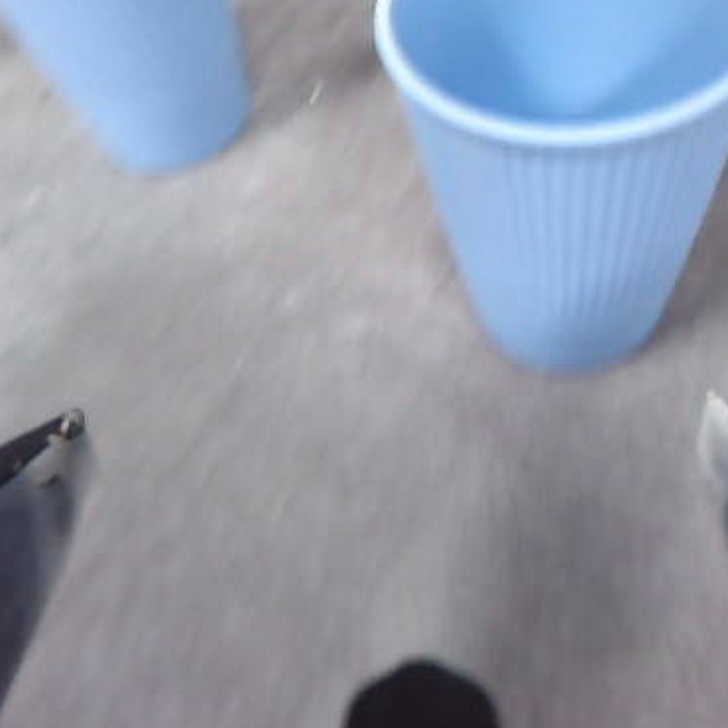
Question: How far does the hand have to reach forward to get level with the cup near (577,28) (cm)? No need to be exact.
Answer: 12 cm

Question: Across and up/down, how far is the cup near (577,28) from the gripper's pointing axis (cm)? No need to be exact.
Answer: right by 4 cm, then up by 5 cm

